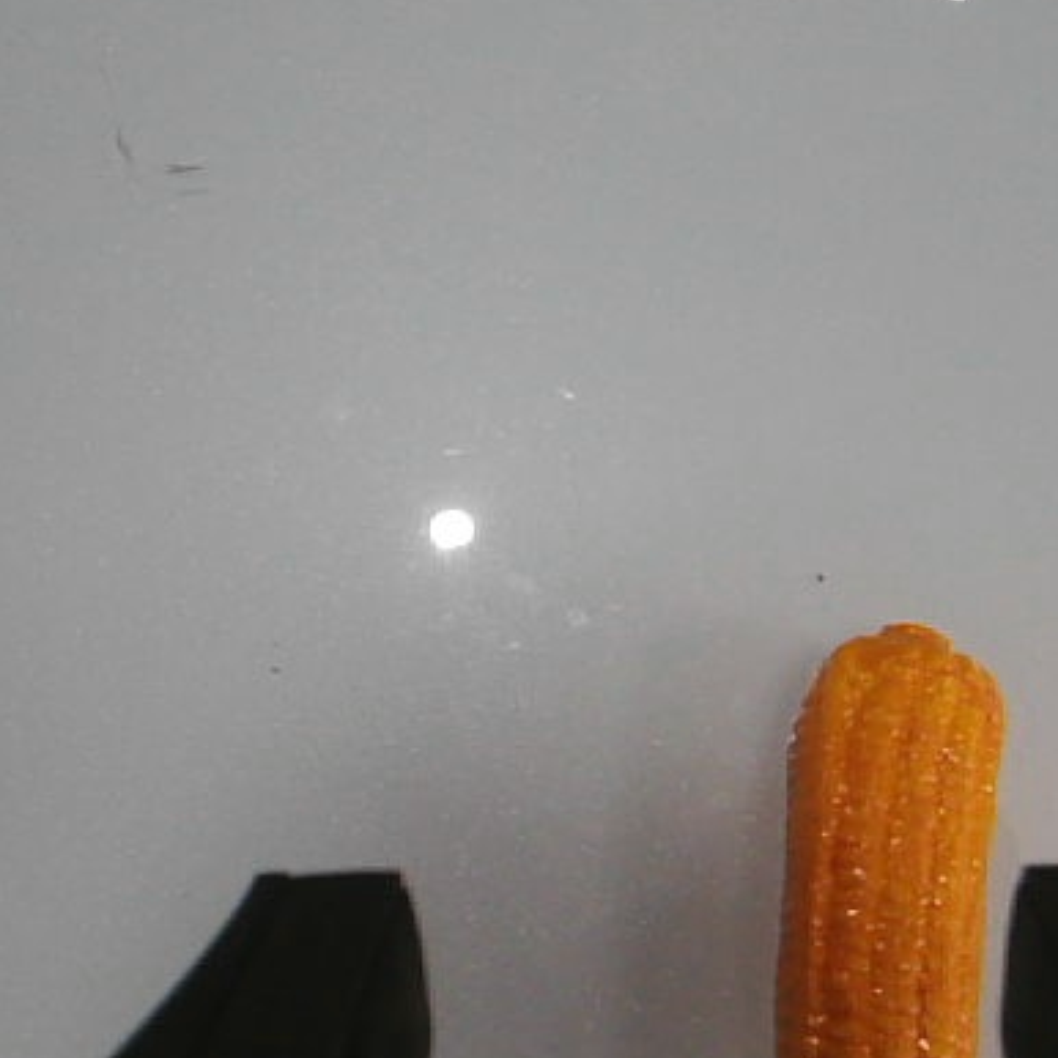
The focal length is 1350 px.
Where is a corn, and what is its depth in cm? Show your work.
Position in the image: (894, 755)
Edge pixels: (780, 952), (979, 968)
Apparent span = sqrt((979 - 780)^2 + (968 - 952)^2) = 200 px
Actual span: about 4.0 cm
Distance from the camera = focal length * actual span / apparent span = 1350 * 4.0 / 200 = 27.0 cm
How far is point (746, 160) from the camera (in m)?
0.426
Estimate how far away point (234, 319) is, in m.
0.393
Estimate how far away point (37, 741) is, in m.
0.331
